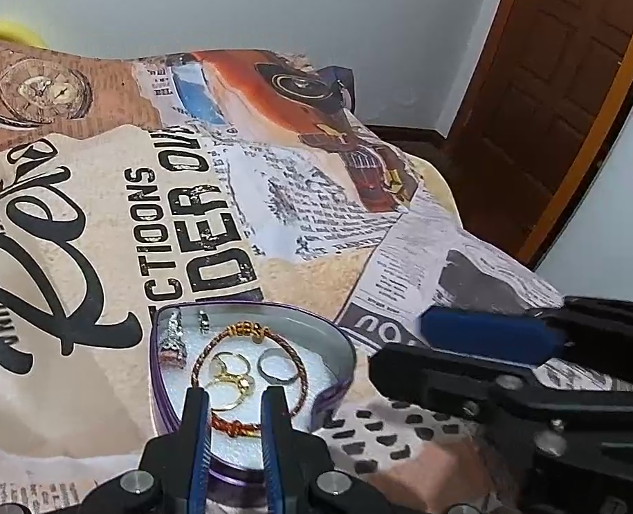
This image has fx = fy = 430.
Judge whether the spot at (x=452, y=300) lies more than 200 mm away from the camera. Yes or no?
yes

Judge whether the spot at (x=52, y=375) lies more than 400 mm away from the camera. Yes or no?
no

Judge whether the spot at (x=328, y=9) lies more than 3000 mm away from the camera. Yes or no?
no

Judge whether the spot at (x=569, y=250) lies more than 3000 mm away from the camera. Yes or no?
no

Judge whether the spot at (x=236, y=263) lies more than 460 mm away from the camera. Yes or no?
no

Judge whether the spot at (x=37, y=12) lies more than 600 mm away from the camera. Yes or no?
yes

